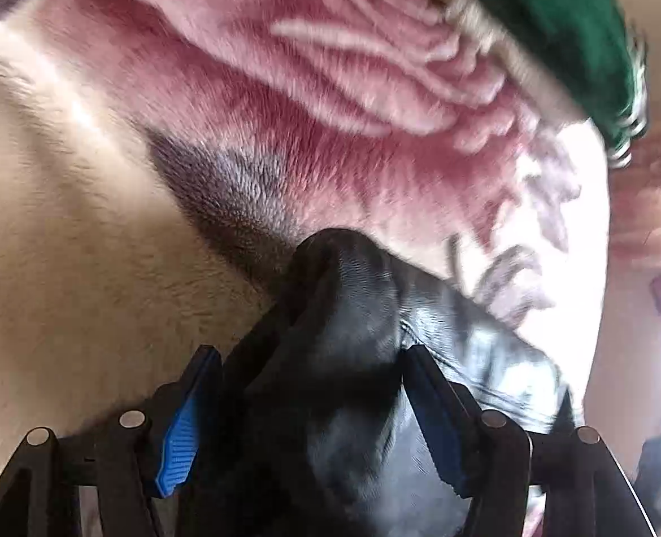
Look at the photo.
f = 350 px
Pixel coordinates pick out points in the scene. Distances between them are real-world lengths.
* **the spot at (x=526, y=0) → the spot at (x=334, y=120) length:** 27.1 cm
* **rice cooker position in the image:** no rice cooker in view
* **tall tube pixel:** tall tube not visible
* **black leather garment (x, y):** (x=364, y=383)
